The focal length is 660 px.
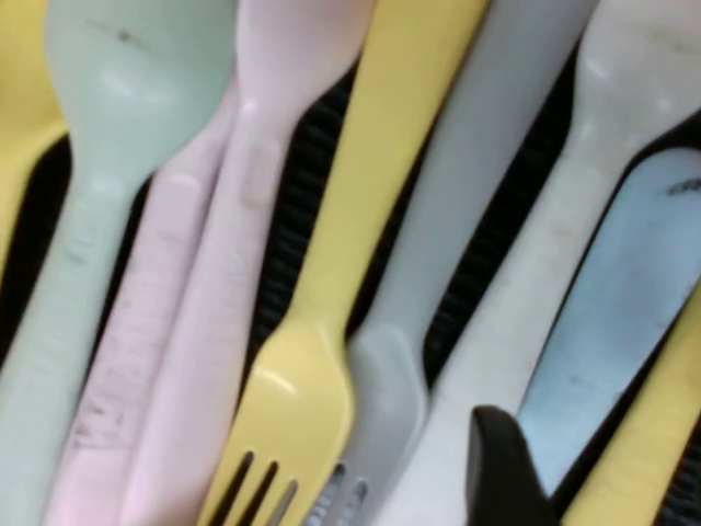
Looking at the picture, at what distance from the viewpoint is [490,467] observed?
94 millimetres

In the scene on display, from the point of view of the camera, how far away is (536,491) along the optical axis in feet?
0.291

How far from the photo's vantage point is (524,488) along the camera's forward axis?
0.292ft
